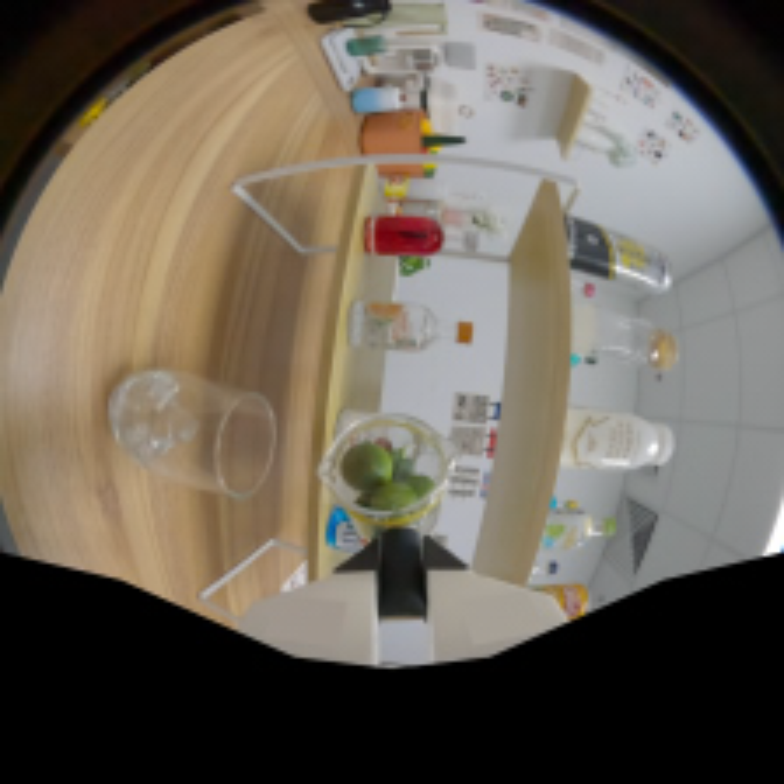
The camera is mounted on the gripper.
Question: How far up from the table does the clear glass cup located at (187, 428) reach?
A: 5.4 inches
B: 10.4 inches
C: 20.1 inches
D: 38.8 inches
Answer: A

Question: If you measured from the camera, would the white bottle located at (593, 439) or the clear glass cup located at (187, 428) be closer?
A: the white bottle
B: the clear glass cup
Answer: B

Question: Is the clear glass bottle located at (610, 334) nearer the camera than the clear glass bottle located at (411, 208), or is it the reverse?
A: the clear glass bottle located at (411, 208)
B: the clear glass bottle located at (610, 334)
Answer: B

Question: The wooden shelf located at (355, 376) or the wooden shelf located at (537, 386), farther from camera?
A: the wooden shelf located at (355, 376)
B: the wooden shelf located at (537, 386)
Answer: A

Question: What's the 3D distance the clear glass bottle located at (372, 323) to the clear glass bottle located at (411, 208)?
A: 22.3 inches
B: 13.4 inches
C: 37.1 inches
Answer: A

